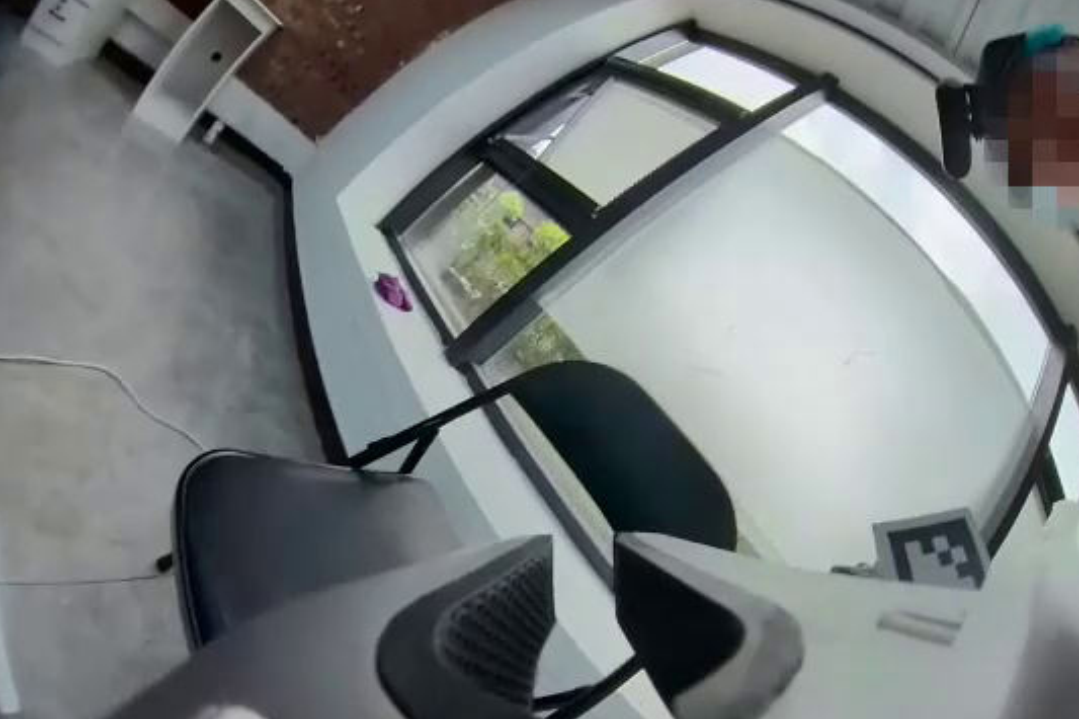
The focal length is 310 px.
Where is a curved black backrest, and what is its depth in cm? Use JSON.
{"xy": [640, 468], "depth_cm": 43.4}
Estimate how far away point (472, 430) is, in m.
0.776
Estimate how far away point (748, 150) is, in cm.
93.2
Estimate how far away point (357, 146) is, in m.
1.068
